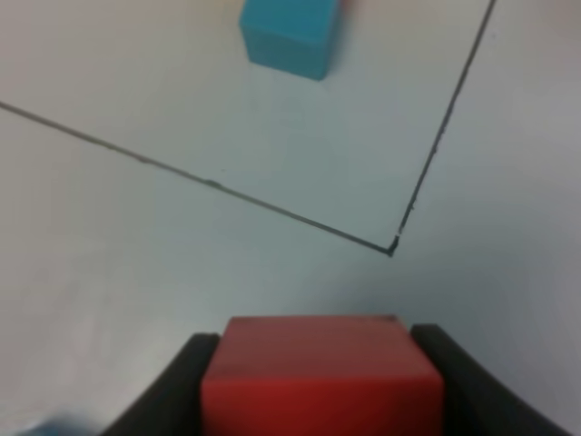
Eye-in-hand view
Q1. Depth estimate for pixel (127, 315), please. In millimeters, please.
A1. 266mm.

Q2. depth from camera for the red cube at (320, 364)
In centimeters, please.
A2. 10.5cm.

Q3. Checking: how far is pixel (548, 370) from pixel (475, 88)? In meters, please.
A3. 0.214m.

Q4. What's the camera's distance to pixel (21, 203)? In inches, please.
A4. 11.1in.

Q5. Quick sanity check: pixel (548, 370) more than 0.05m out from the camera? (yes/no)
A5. Yes.

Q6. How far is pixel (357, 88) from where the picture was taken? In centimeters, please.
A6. 28.3cm.

